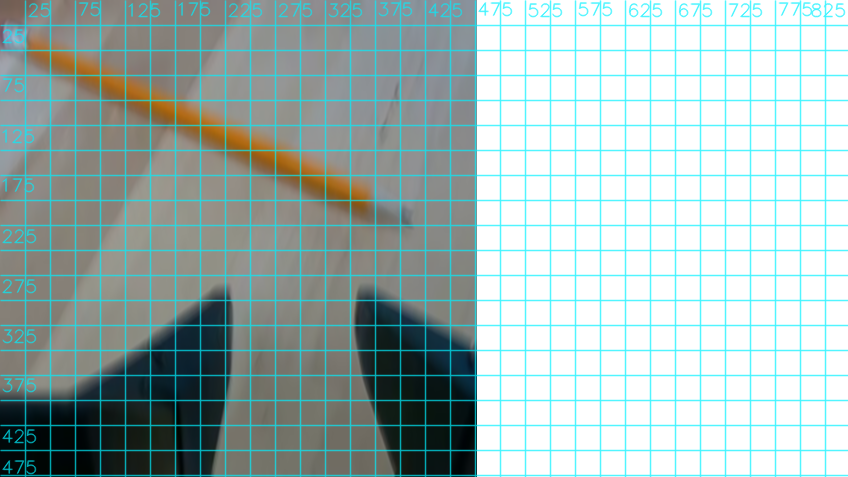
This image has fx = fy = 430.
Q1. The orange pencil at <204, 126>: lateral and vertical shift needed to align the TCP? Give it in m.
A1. left 0.026 meters and up 0.041 meters

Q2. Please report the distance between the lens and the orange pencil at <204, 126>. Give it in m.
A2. 0.159 meters

